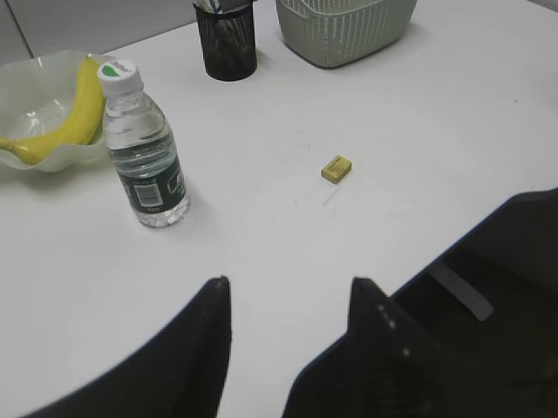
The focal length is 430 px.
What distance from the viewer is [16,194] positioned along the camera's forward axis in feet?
1.578

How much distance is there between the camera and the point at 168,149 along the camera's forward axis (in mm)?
388

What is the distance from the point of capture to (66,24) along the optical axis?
623 millimetres

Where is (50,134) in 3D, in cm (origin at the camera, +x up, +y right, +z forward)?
(6.6, -25.9, 48.9)

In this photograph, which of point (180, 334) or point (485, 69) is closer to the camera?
point (180, 334)

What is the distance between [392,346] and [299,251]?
346 mm

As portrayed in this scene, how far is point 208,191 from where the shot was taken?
1.581 ft

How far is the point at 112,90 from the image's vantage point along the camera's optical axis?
13.28 inches

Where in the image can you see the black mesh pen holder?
(229,43)

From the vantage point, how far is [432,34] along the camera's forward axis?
2.314 feet

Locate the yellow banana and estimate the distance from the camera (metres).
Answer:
(67, 119), 0.512 metres

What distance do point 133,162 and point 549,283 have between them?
1.184 m

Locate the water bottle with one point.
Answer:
(146, 152)

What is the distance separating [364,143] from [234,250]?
0.716ft

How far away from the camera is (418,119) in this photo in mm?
560

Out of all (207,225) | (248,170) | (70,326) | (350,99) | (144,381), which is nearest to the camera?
(144,381)

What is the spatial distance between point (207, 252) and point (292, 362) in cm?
13.6

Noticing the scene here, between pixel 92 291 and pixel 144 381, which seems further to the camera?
pixel 92 291

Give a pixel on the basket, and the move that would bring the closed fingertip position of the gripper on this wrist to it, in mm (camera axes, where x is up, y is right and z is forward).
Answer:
(339, 30), offset (252, 79, 463)

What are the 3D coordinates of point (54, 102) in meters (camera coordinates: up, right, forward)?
(0.121, -0.301, 0.579)

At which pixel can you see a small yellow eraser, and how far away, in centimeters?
[337,167], 48.8 centimeters

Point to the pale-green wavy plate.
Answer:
(30, 83)

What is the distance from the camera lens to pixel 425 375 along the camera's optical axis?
7.2 cm
